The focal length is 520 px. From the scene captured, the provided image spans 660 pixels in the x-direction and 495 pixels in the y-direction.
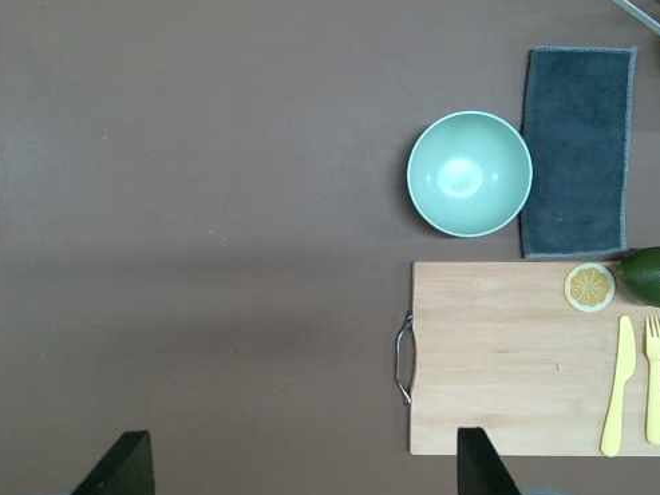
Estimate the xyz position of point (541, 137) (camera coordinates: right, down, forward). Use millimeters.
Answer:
(243, -127, 589)

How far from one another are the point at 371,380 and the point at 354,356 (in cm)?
3.7

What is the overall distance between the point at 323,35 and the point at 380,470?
1.721 feet

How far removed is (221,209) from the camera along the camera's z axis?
2.006 feet

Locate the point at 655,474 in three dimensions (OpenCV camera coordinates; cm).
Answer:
(40.1, 28.0, 62.4)

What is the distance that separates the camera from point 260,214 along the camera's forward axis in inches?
24.05

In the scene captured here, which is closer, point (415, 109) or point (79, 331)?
point (415, 109)

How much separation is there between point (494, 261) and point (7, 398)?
61.8 cm

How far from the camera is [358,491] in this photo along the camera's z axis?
642mm

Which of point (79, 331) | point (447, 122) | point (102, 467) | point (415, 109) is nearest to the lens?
point (102, 467)

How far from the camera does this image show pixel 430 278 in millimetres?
602

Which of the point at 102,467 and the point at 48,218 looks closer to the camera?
the point at 102,467

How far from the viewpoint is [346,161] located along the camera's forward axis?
60.1 centimetres

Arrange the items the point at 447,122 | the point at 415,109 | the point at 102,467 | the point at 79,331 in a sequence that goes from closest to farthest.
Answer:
1. the point at 102,467
2. the point at 447,122
3. the point at 415,109
4. the point at 79,331

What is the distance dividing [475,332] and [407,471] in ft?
0.641

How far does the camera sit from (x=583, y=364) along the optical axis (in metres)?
0.606

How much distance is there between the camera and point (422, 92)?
59.0 cm

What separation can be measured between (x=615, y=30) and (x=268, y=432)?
62.4cm

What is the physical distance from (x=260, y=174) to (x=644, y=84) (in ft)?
1.489

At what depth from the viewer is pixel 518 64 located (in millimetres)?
584

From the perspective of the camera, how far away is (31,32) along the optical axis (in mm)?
597

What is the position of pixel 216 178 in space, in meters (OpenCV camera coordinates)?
(-0.132, -0.080, 0.608)
